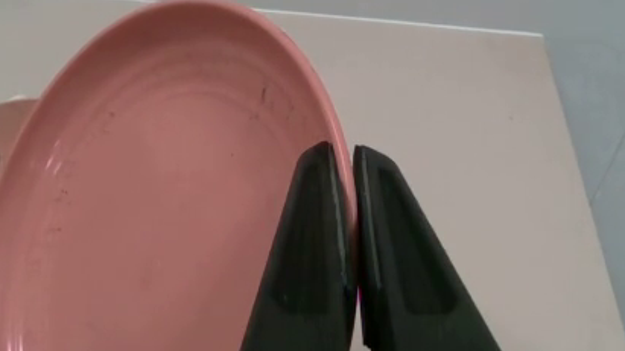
Check whether the distance from the camera to point (376,248) is below 200 mm. Answer yes or no. Answer: Yes
Between point (5,117) and point (76,151), which is further from where the shot was taken? Answer: Point (5,117)
Which is farther from the spot the photo was taken from, point (133,122) or point (443,336)? Answer: Point (133,122)
Would point (493,262) be farther from the viewpoint than point (545,53)? Answer yes or no. Answer: No
Report the point-to-point distance between point (376,248) and point (545,53). Answer: About 693 mm
